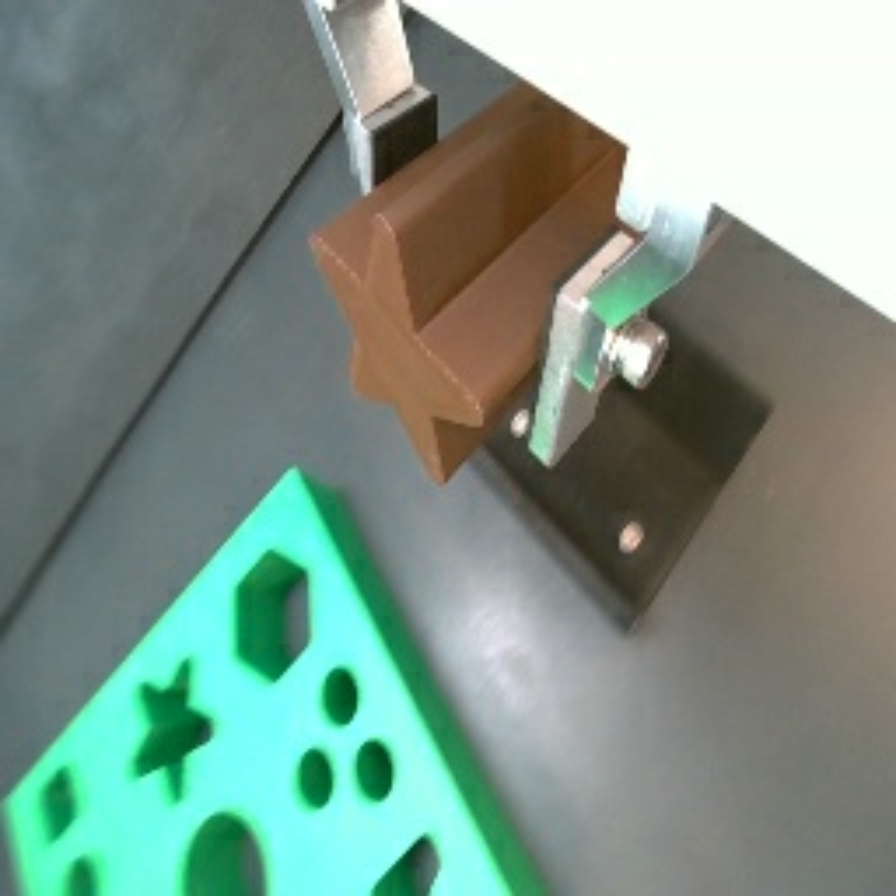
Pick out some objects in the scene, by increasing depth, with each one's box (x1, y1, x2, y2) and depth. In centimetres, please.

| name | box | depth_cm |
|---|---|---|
| green shape sorter board | [4, 472, 542, 896] | 27.9 |
| black metal bracket | [480, 315, 770, 626] | 29.2 |

